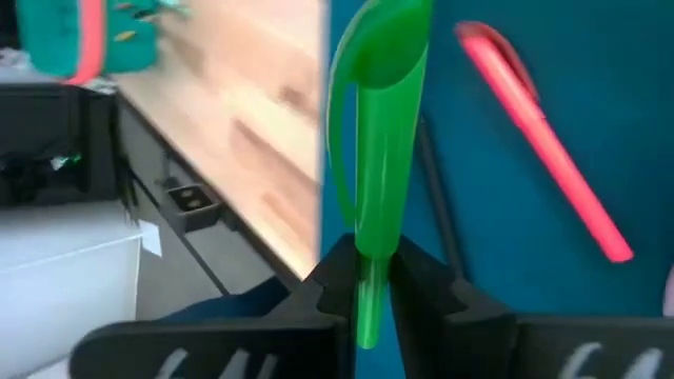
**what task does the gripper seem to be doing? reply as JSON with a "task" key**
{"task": "picking up or moving a green pen"}

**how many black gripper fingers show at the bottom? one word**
Two

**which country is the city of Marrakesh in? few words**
Morocco

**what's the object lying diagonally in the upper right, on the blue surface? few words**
a pink-red pen

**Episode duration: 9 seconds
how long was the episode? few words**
9 seconds

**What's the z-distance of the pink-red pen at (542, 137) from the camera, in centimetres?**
17.6 cm

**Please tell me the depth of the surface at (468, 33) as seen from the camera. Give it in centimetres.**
19.5 cm

